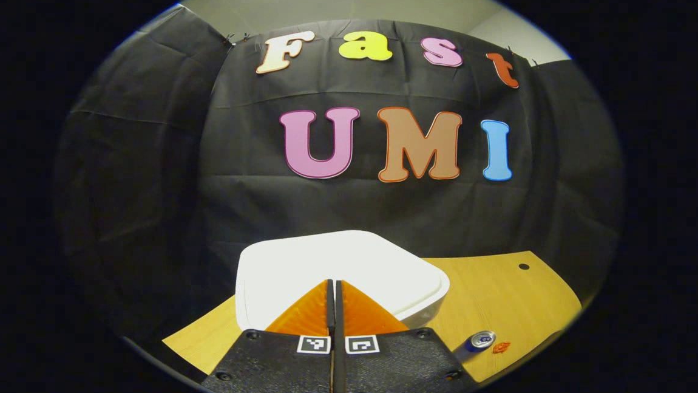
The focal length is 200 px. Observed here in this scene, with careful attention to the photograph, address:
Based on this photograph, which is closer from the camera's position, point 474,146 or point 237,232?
point 474,146

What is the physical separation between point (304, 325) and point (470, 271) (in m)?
0.696

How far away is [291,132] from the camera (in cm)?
66.7

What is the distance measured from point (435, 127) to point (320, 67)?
529 mm

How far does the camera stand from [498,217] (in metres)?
0.630

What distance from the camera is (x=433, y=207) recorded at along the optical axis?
2.181 ft

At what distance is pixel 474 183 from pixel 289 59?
38.22 inches

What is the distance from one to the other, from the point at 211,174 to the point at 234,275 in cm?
59.8

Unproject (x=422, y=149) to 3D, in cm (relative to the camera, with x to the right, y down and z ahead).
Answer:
(26.2, -18.5, 62.5)

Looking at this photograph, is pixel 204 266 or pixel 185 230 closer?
pixel 185 230

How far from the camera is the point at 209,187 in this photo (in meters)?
0.699

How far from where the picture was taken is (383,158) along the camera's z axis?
645mm

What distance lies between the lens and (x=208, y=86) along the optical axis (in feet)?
1.860

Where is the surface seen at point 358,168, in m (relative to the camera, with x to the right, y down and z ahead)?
(0.034, -0.111, 0.663)

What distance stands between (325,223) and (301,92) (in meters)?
0.596

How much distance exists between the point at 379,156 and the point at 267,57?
0.764 meters

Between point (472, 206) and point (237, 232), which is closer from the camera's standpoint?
point (472, 206)

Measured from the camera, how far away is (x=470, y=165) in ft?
2.023

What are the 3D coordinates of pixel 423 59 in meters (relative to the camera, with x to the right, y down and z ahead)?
(0.323, -0.634, 0.552)

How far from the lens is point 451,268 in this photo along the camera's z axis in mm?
579

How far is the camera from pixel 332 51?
589mm
